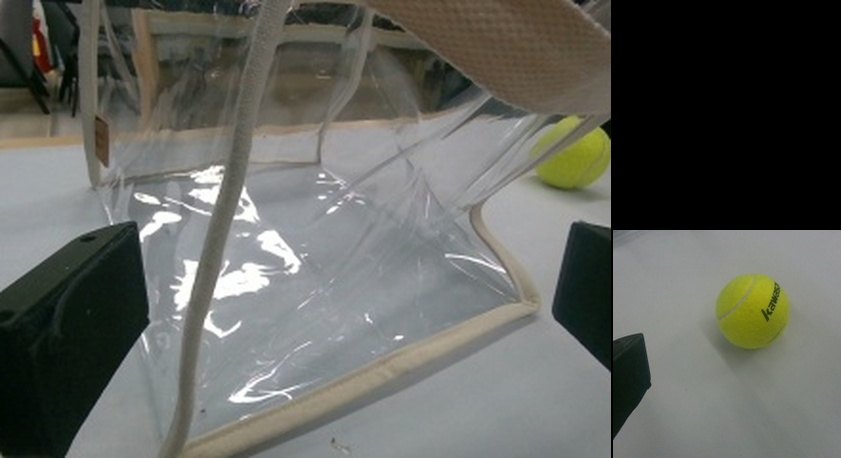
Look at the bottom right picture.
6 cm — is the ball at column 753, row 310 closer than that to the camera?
no
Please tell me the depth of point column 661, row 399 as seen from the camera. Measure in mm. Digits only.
185
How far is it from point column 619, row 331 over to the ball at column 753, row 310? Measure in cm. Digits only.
14.7
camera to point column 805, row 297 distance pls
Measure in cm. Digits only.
23.5
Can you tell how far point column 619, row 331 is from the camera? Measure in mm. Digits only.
220
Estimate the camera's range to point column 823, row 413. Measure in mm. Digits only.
174
